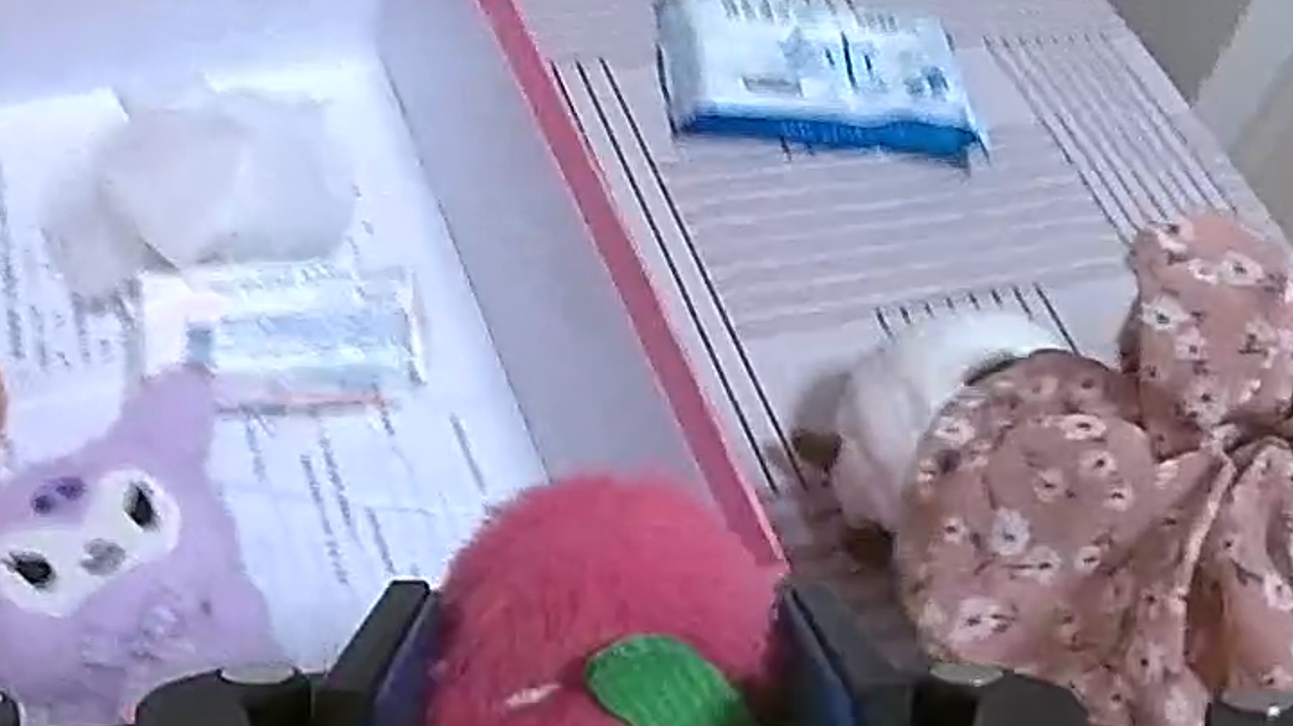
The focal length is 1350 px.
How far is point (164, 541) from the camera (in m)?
0.314
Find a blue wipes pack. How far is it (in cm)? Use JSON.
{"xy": [819, 67], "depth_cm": 51.2}
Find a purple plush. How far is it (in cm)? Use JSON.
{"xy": [81, 579], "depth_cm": 30.1}
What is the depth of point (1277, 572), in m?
0.181
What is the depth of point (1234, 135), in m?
1.101
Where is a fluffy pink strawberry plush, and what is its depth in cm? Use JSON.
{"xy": [585, 651], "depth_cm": 13.9}
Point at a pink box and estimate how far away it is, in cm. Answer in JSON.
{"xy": [585, 202], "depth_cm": 32.3}
